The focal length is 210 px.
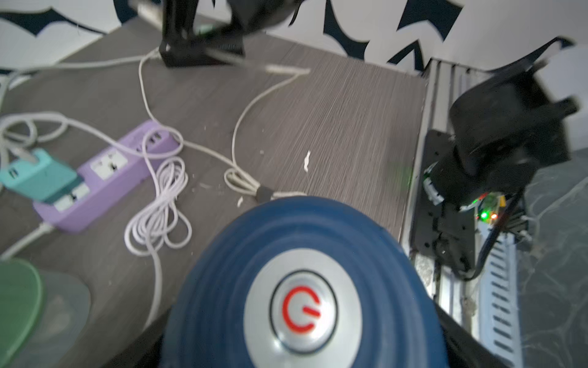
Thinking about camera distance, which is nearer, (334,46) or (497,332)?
(497,332)

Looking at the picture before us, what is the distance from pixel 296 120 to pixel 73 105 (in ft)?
1.292

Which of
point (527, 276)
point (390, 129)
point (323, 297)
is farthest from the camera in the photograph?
point (390, 129)

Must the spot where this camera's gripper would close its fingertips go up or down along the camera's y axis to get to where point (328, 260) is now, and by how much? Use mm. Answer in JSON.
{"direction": "up", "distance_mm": 26}

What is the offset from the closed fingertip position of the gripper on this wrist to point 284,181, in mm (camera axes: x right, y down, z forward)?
(-22, -45, 205)

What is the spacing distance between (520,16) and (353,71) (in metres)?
0.288

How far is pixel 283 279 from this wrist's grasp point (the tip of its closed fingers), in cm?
4.0

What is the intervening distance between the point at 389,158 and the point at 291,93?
21.3cm

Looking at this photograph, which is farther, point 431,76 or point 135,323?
point 431,76

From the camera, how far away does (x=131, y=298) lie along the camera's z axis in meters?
0.221

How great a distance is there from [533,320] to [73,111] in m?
0.707

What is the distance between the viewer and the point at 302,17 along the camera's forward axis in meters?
0.497

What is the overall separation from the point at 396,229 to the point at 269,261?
0.250 meters

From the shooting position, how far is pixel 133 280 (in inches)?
9.05

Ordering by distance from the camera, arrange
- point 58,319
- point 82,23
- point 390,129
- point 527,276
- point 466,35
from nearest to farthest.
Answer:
point 58,319
point 527,276
point 390,129
point 466,35
point 82,23

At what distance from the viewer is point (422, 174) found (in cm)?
30.0

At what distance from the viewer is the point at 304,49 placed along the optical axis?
1.557ft

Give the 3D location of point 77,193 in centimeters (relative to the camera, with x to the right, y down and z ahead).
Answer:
(-26.8, 1.8, 24.7)

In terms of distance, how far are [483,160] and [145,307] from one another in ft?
1.206

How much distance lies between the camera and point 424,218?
26.8 cm

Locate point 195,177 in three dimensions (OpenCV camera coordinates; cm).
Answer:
(-15.1, 0.0, 29.9)

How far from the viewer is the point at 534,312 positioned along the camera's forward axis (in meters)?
0.226

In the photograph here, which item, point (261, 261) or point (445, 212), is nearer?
point (261, 261)

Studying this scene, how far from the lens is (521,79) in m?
0.170

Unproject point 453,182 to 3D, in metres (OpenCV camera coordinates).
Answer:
(0.183, 0.006, 0.245)

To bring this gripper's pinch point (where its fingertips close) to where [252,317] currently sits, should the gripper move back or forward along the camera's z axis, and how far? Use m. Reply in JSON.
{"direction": "back", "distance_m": 0.038}

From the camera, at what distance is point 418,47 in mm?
445
